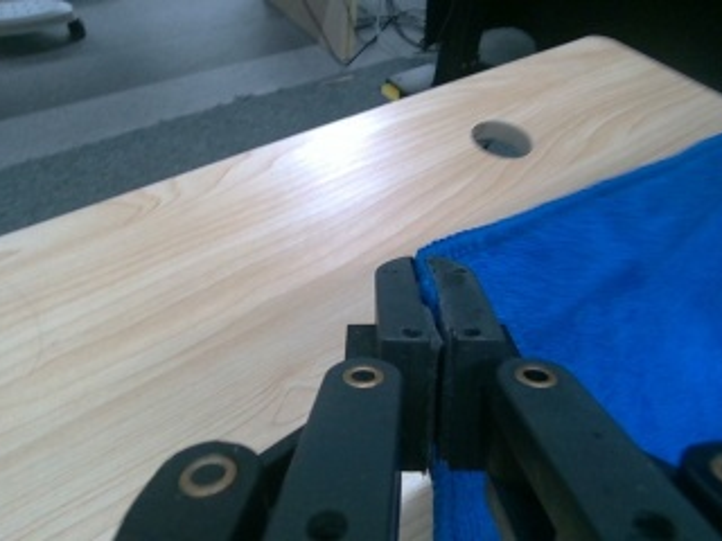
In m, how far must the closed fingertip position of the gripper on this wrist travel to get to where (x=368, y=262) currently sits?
0.182

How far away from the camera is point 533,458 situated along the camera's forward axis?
0.191 feet

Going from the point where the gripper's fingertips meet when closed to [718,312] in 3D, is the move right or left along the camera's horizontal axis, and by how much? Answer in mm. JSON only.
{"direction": "right", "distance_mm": 185}

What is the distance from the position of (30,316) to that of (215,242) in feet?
0.333

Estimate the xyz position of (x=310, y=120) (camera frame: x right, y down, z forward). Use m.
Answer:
(-0.142, -0.422, 1.378)

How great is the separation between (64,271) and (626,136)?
425 mm

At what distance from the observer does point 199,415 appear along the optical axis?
227 mm

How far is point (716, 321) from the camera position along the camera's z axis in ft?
0.861

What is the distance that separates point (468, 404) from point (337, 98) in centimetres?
148.5

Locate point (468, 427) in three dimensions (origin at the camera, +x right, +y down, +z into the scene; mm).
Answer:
(18, 26, 80)

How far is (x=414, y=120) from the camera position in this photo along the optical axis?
1.295 feet

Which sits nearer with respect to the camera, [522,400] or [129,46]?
[522,400]

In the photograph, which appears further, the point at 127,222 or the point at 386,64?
the point at 386,64

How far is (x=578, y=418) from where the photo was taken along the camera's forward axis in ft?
0.200

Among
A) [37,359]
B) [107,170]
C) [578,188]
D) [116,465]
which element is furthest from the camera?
[107,170]

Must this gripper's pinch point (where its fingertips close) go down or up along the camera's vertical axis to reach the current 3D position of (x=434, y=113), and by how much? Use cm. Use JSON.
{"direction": "up", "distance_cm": 13.7}

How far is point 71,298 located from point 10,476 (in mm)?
92

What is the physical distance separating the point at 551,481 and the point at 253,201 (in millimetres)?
290

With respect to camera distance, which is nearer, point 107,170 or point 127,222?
point 127,222

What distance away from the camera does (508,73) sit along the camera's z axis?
458 millimetres

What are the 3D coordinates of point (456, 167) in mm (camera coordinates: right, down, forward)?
(71, -76, 359)

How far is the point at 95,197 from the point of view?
3.680 feet

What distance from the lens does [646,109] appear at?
1.430 ft

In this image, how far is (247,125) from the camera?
134.0 centimetres

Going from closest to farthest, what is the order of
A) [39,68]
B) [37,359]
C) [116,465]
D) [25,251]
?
[116,465], [37,359], [25,251], [39,68]

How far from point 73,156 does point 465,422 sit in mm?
1363

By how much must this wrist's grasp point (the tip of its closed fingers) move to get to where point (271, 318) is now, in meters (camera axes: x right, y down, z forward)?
(-0.060, 0.019, 0.151)
